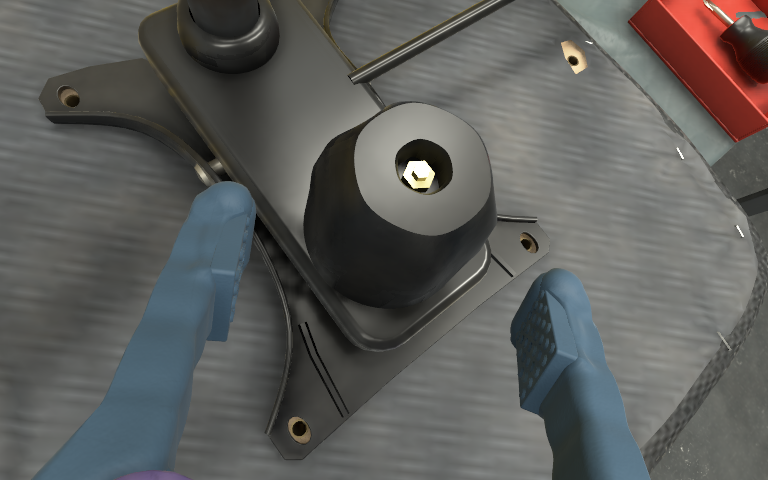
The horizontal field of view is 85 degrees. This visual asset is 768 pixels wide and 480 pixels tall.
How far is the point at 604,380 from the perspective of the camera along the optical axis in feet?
0.325

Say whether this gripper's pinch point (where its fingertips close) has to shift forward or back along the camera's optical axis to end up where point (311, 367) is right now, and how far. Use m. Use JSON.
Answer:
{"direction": "forward", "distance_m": 0.062}

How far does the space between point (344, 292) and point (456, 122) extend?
74 mm

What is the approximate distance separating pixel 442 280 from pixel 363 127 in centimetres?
5.8

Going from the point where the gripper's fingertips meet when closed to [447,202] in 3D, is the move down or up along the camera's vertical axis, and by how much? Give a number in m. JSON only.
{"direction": "up", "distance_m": 0.019}

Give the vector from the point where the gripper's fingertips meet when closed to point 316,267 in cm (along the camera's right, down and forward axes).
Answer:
(-2.8, 0.2, 2.5)

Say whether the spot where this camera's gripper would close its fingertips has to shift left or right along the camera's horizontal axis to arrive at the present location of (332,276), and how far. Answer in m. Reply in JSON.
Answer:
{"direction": "left", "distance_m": 0.021}

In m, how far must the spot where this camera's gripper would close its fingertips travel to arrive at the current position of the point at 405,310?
0.039

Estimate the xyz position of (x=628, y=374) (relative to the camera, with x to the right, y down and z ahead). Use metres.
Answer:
(0.131, 0.072, 0.227)

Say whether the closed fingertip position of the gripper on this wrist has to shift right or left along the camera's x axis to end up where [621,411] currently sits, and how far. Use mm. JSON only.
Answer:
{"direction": "right", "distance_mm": 49}

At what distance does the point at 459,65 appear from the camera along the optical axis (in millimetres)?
261

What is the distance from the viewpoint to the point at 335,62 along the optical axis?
19.3 centimetres

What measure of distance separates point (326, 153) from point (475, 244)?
0.054 meters

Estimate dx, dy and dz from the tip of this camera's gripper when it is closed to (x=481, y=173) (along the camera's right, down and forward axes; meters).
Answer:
(0.025, -0.027, -0.015)

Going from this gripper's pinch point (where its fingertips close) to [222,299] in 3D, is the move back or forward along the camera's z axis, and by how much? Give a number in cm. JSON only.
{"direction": "back", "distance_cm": 3.9}

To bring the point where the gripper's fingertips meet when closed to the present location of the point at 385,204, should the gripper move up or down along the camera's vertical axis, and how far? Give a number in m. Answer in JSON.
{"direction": "up", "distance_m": 0.018}

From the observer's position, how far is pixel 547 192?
24.9 cm

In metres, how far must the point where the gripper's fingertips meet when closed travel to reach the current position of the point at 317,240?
0.026

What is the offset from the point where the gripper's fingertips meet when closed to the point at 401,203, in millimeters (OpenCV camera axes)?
(2, -18, -22)

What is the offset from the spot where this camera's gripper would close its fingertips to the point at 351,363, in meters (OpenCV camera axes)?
(-0.018, 0.051, 0.066)
